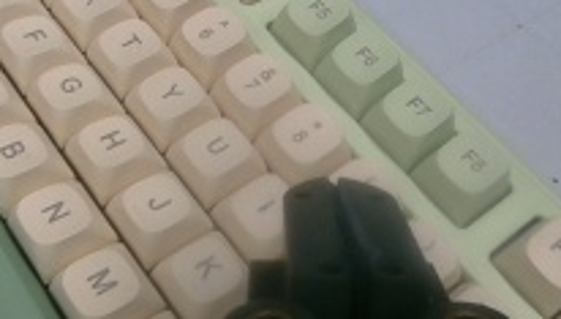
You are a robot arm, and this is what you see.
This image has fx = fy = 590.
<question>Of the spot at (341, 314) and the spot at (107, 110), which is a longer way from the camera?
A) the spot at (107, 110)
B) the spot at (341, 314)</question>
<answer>A) the spot at (107, 110)</answer>
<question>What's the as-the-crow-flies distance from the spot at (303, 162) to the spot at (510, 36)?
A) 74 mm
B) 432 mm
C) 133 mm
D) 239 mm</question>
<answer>C) 133 mm</answer>
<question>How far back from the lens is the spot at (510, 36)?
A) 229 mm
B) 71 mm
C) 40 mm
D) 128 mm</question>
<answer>A) 229 mm</answer>
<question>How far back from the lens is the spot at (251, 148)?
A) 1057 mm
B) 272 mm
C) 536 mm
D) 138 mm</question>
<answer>D) 138 mm</answer>
